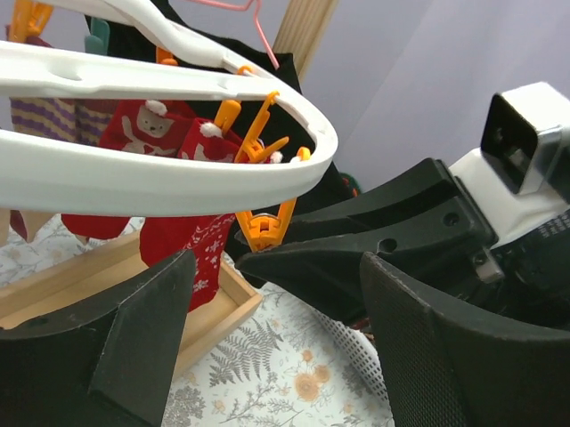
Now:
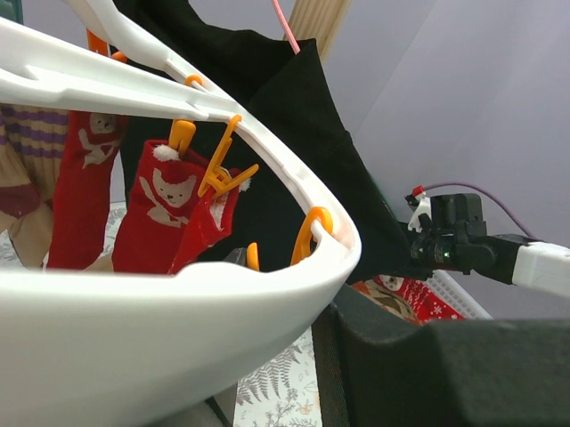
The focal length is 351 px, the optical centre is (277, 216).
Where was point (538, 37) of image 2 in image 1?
[506, 61]
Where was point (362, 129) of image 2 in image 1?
[351, 138]
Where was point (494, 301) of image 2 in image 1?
hidden
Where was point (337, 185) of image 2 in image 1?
hidden
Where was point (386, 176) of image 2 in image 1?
[371, 183]
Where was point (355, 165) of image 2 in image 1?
hidden
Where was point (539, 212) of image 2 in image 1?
hidden
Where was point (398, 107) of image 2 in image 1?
[384, 119]
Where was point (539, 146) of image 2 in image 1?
hidden
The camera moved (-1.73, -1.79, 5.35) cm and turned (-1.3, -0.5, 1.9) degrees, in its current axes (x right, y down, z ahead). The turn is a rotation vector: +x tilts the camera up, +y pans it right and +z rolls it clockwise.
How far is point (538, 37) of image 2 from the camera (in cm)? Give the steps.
Same point in image 1: (506, 61)
Lens distortion: small
Without the rotation = (506, 61) rotated by (1.3, 0.5, -1.9) degrees = (507, 43)
Parallax in x = 507 − 538 = -31 px
Pixels from centre = 507 − 277 = 230 px
Depth = (focal length × move right − pixels from centre × move ahead) / parallax = (351 × (-1.73) − 230 × 5.35) / (-31) = (-607.23 − 1230.5) / (-31) = -1837.73 / (-31) = 59.3 cm
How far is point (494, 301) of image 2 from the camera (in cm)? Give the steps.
Same point in image 1: hidden, so can't triangulate
Depth by eye ≈ 71.9 cm
